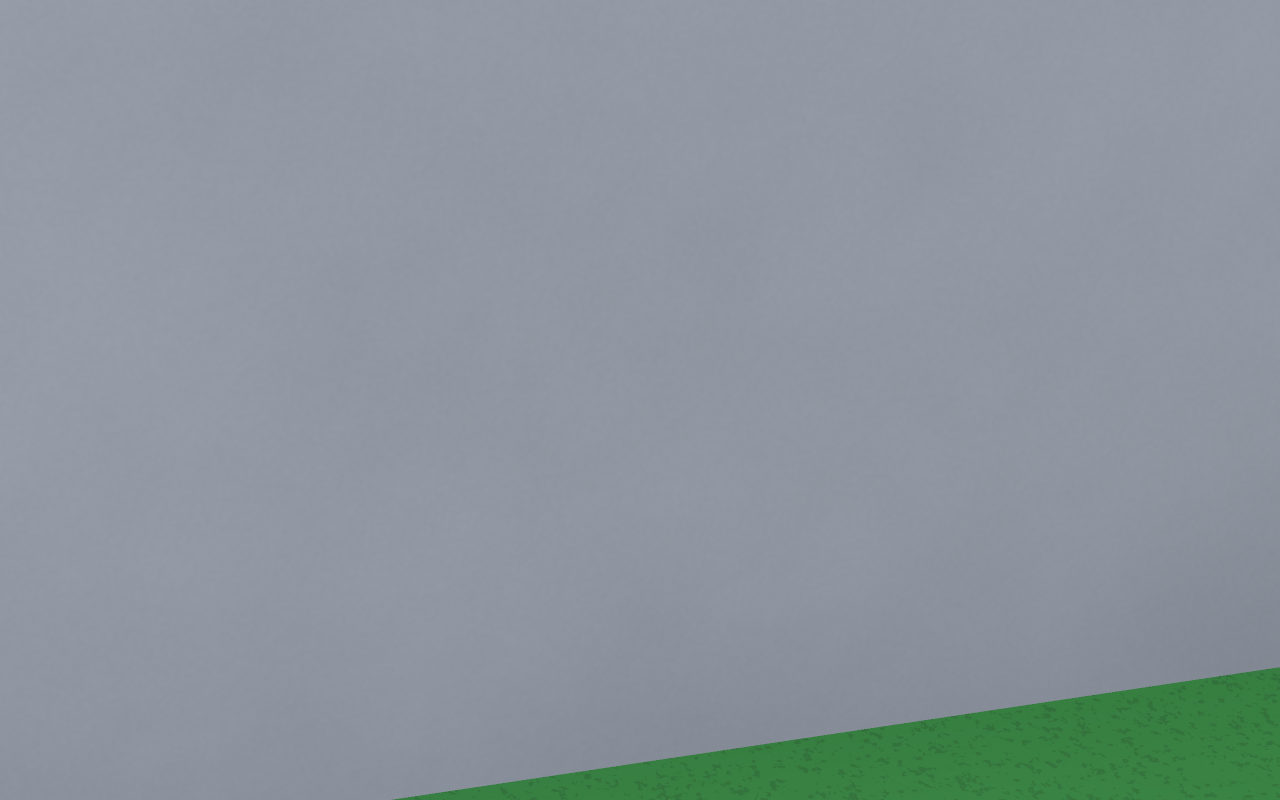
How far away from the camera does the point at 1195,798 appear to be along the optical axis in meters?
0.63

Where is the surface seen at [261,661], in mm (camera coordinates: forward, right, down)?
(585, -44, 30)

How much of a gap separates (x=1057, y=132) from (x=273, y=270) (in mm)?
100

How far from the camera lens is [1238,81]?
605 millimetres

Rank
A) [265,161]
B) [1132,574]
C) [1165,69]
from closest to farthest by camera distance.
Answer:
[265,161]
[1165,69]
[1132,574]

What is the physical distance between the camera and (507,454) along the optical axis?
58.5cm

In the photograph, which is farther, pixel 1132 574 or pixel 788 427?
pixel 1132 574

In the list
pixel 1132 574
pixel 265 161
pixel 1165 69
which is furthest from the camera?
pixel 1132 574

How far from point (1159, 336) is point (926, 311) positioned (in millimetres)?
36

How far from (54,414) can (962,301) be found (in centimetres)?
11.6

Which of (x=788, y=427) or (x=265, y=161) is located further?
(x=788, y=427)

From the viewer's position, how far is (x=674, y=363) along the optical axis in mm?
589

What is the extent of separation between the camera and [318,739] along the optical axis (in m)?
0.59

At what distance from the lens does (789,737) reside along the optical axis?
629mm

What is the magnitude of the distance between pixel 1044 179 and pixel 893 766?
0.08 m

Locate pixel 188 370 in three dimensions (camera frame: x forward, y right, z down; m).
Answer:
(0.558, -0.050, -0.003)

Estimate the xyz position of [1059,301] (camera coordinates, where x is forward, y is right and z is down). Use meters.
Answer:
(0.611, 0.051, -0.012)

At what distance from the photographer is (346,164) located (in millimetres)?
553

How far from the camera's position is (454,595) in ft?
1.94

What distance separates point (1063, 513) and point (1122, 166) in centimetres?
5.0

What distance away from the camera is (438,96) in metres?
0.55

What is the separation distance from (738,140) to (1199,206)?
68 millimetres

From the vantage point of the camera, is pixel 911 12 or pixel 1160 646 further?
pixel 1160 646
